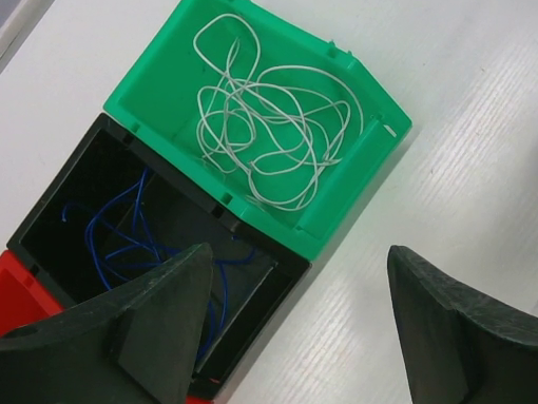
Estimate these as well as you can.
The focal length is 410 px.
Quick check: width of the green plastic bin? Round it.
12 cm wide.

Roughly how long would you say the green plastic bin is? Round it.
Approximately 18 cm.

